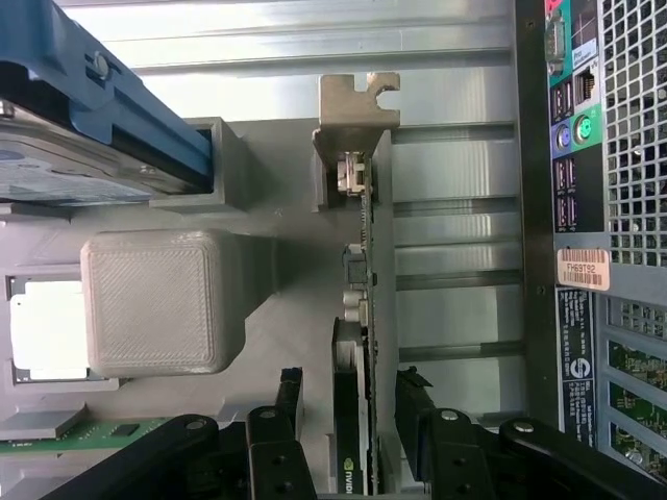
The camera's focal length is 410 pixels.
1. Camera distance of the surface at column 404, row 151, in cm?
around 22.1 cm
2. camera to the surface at column 515, row 369 distance pls
Measure in cm.
around 22.3 cm
3. Range to the surface at column 388, row 369, in cm?
around 22.0 cm
